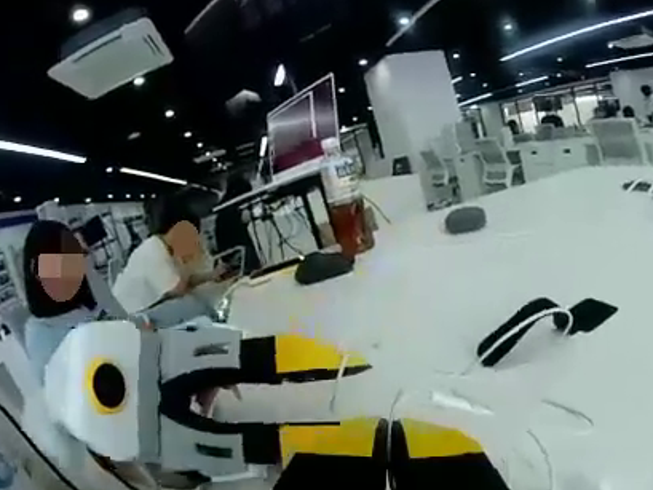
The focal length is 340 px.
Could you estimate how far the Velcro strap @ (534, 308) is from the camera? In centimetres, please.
Approximately 19.9cm.
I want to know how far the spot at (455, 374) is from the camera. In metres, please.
Approximately 0.205m.
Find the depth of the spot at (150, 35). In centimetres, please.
Approximately 205.2cm.
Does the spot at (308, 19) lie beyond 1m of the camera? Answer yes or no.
No.
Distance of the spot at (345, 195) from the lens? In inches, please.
Approximately 23.1in.
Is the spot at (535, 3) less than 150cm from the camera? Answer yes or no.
No.
